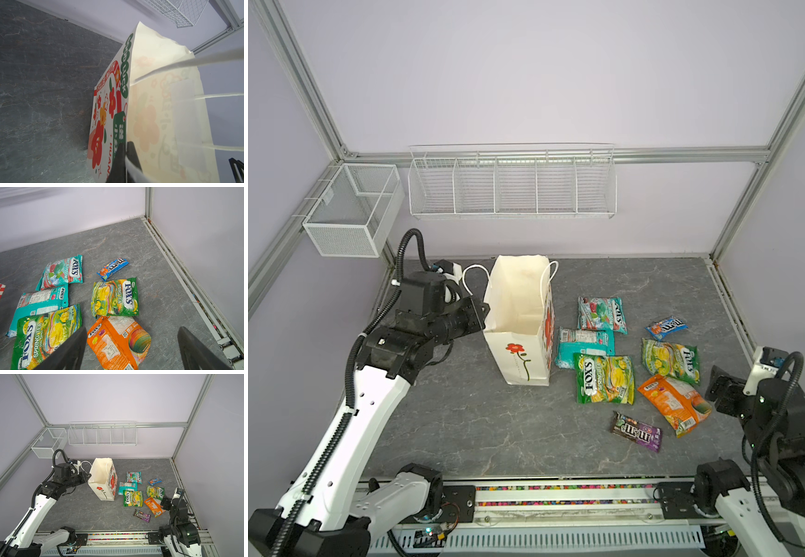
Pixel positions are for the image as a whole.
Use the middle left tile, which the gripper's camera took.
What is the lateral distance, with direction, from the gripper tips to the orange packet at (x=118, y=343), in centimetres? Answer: Roughly 3 centimetres to the left.
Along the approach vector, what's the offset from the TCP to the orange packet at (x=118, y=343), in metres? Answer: 0.09 metres ahead.
